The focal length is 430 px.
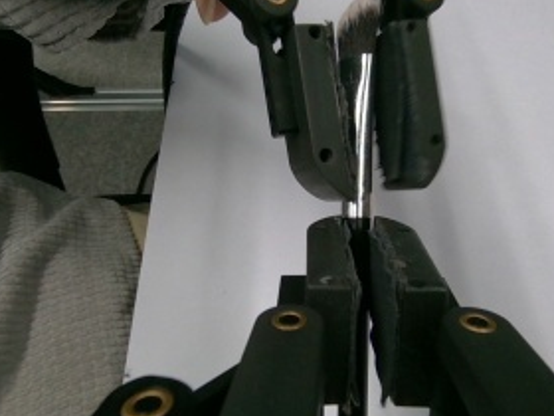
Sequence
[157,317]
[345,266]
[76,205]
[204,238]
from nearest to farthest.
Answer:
[345,266]
[157,317]
[204,238]
[76,205]

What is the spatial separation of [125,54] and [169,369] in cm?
124.9

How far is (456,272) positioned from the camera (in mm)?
223

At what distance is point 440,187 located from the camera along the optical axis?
0.256 meters

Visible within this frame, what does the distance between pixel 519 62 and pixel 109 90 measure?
1099mm

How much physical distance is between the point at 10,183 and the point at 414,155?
32.9 cm

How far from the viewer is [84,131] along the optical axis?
3.662 ft

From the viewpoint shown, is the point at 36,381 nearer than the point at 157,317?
No

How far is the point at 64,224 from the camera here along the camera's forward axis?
320 mm

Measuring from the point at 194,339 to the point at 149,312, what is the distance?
28 mm

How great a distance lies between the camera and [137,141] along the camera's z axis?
1.091m

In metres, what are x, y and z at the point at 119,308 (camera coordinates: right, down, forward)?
(-0.105, 0.067, 0.297)

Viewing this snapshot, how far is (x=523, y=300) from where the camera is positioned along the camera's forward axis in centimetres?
21.2

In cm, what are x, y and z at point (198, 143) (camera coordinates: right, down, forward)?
(-4.9, -4.1, 28.2)

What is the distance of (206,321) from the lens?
0.712 feet

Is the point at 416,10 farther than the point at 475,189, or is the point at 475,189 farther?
the point at 475,189

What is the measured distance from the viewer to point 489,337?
0.196 feet

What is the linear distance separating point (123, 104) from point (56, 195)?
2.887 ft

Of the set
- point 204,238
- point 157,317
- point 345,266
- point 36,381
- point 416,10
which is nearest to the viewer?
point 345,266

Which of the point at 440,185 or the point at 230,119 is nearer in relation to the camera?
the point at 440,185

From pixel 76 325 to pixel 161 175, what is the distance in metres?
0.113

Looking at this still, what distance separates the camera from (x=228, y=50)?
33.4cm

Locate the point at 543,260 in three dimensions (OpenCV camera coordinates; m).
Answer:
(0.147, 0.029, 0.224)
